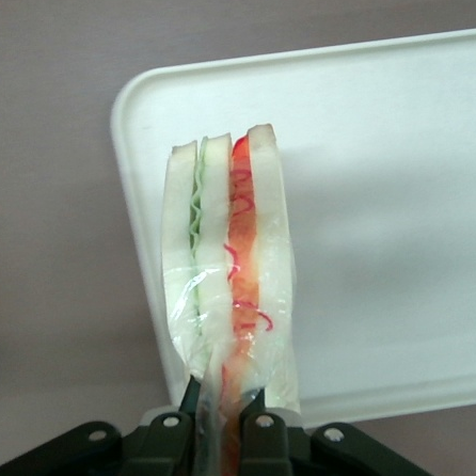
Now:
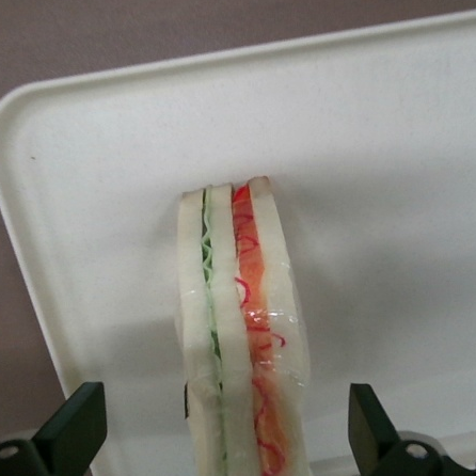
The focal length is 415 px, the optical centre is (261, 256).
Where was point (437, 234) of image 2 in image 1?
[460, 203]
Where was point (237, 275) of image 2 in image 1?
moved
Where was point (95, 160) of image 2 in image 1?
[195, 132]
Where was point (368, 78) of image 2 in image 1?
[414, 75]
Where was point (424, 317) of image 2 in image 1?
[446, 272]
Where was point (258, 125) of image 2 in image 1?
[325, 109]
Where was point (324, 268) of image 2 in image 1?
[369, 227]
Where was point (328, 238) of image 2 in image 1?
[373, 202]
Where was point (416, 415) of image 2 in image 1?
[435, 355]
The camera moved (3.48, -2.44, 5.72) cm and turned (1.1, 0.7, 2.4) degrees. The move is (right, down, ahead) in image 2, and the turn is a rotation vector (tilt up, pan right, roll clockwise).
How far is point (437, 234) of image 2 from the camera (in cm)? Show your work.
Same point in image 1: (460, 203)
Lens distortion: small
Without the rotation = (460, 203) rotated by (-1.1, -0.7, -2.4) degrees = (451, 203)
Parallax in y = 203 - 234 = -31 px
Pixels from centre = 203 - 256 = -53 px
Depth = (focal length * move down - pixels from centre * move ahead) / parallax = (415 * (-2.44) - (-53) * 5.72) / (-31) = (-1012.6 - (-303.16)) / (-31) = -709.44 / (-31) = 22.9 cm
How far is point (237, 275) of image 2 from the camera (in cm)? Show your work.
Same point in image 1: it moved, so can't triangulate
Estimated depth: about 17.3 cm
